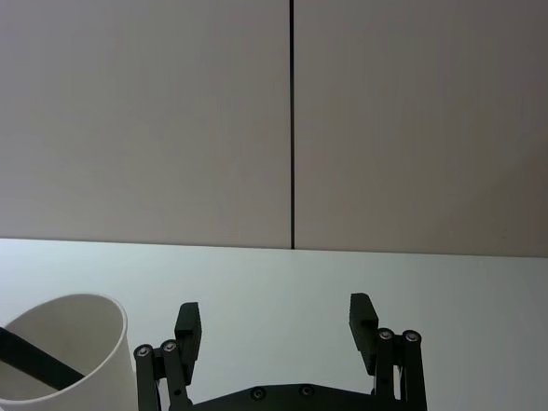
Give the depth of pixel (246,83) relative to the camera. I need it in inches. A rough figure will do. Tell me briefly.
I'd estimate 16 in.

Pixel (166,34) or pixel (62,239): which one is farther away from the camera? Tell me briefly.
It's pixel (62,239).

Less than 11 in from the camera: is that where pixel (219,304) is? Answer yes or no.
no

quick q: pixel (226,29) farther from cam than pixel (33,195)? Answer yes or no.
no

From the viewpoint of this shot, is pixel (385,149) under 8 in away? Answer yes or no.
no

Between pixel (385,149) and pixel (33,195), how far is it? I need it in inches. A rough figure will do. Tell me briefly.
About 19 in, straight-line.

